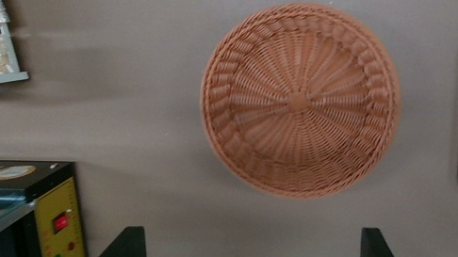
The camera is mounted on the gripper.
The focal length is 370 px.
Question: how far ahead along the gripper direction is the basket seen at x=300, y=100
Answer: around 42.5 centimeters

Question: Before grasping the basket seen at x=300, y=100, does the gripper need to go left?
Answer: nope

